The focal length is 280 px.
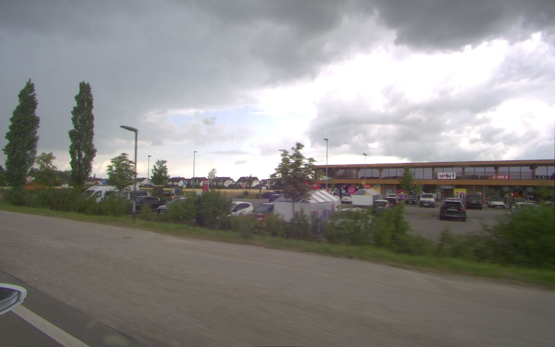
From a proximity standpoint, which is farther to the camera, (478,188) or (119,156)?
(478,188)

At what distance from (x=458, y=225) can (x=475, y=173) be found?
160ft

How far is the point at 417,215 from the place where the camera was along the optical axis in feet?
92.7

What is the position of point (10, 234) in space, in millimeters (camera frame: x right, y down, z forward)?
(-8259, 1654, 8770)

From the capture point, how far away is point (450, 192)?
62619 mm

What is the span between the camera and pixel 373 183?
206 ft

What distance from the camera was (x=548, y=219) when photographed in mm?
7133

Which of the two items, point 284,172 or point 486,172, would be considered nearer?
point 284,172

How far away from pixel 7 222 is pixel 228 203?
29.9 ft

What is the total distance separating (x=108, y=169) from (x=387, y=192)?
5579 centimetres

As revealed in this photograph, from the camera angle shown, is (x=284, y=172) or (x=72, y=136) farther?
(x=72, y=136)

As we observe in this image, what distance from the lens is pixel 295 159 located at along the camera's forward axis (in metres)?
14.2

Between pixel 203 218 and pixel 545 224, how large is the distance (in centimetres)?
1430

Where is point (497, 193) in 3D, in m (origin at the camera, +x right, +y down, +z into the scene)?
(43.08, 2.79, 55.75)

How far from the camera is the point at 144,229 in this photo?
1071 cm

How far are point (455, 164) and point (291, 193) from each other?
197 ft

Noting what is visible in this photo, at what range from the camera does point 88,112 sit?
4429cm

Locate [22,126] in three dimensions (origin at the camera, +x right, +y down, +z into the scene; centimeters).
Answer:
(-3387, -671, 3766)

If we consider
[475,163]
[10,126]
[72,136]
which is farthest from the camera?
[475,163]

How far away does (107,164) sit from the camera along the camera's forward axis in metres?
21.1

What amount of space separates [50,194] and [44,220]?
13478 mm

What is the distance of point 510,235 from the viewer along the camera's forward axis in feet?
26.1

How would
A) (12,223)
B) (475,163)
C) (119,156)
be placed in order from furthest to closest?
(475,163) → (119,156) → (12,223)
